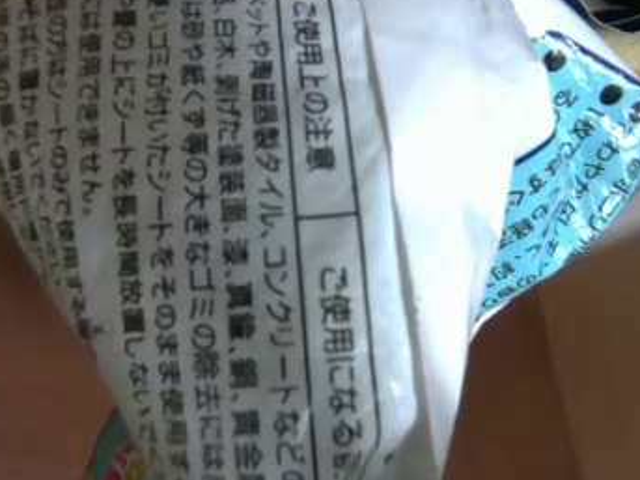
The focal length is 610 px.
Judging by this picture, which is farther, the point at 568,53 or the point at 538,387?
the point at 538,387

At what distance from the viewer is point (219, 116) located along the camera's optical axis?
2.40 inches

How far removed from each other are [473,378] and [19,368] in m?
0.63

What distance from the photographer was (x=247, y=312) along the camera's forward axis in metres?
0.06

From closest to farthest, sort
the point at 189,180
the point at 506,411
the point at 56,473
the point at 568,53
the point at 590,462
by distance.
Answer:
the point at 189,180, the point at 568,53, the point at 56,473, the point at 506,411, the point at 590,462

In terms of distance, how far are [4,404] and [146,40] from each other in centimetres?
47.4

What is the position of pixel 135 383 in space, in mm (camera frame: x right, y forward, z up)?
(-18, 59, -14)

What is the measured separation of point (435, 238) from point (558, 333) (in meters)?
1.11

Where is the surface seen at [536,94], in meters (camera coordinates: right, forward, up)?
(0.028, 0.078, 0.019)

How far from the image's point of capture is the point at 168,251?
5.9 cm

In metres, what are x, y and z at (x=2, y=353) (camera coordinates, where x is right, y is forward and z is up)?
(-0.246, 0.468, -0.088)

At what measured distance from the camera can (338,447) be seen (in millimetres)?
62

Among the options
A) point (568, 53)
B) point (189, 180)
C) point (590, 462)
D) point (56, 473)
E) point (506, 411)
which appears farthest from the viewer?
point (590, 462)

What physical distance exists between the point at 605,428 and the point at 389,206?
3.573 feet

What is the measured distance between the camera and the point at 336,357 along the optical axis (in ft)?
0.20

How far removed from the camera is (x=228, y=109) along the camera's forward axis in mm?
61

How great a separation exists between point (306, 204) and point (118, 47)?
0.083 feet

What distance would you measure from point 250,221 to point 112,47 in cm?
2.3

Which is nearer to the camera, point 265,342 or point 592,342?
point 265,342

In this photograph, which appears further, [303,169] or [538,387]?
[538,387]

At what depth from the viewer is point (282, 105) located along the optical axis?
0.06 metres

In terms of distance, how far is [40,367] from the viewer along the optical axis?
0.48m

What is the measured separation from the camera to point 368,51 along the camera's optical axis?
0.07 meters
